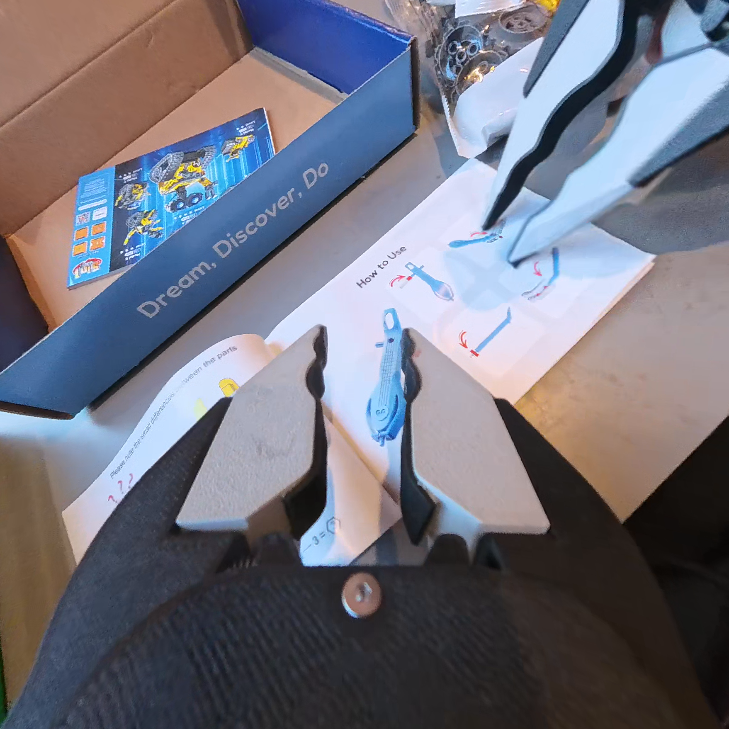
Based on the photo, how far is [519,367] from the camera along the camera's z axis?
0.178 m

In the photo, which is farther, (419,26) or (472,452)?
(419,26)

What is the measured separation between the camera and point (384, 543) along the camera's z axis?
0.165 m

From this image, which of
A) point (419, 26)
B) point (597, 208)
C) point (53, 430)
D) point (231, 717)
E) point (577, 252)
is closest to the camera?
point (231, 717)

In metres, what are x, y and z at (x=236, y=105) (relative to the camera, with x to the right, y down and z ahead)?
(-0.118, -0.239, 0.308)

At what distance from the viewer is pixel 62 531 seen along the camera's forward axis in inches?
7.83

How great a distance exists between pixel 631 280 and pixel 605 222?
4.2 cm

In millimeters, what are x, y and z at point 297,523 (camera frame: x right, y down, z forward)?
(-14, 34, 72)

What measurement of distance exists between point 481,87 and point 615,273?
0.146m

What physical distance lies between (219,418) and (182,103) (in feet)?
1.257

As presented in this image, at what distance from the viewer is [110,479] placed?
20.5cm

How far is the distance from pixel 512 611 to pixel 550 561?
14 mm

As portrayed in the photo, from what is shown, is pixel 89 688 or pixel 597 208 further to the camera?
pixel 597 208

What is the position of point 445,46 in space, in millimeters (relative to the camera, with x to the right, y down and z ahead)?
(57, -224, 234)

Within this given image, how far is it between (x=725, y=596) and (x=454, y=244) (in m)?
0.257

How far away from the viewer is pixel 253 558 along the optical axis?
66 millimetres

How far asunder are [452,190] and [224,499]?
0.762 ft

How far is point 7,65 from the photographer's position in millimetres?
258

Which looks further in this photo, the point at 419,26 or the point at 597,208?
the point at 419,26

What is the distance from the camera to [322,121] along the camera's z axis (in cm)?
19.6

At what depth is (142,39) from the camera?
28.6 cm

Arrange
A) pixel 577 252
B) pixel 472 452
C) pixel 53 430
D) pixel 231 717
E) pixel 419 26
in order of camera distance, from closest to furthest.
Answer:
pixel 231 717 < pixel 472 452 < pixel 577 252 < pixel 53 430 < pixel 419 26

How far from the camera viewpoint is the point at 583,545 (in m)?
0.060
